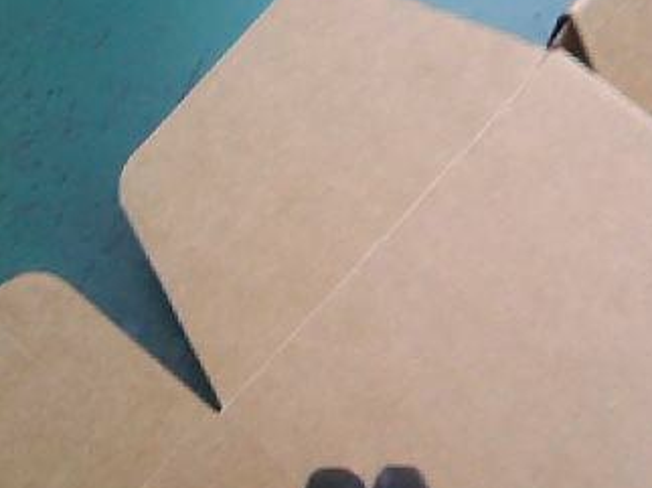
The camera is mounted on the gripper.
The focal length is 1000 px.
Operator: Would pixel (x=11, y=67) be more than 1 m from the camera in this shot? (yes/no)
Robot: No.
Operator: What depth does the camera see pixel (x=59, y=45) at?
Robot: Approximately 0.475 m.
Operator: Depth to pixel (x=61, y=37), please.
Robot: Approximately 0.477 m.
Operator: Tell me how far it is between pixel (x=59, y=45) and pixel (x=248, y=11).
Robot: Approximately 0.089 m.
Operator: How far would I have to move to get from pixel (x=130, y=116) to pixel (x=61, y=37) in a straight line?
Robot: Approximately 0.055 m.
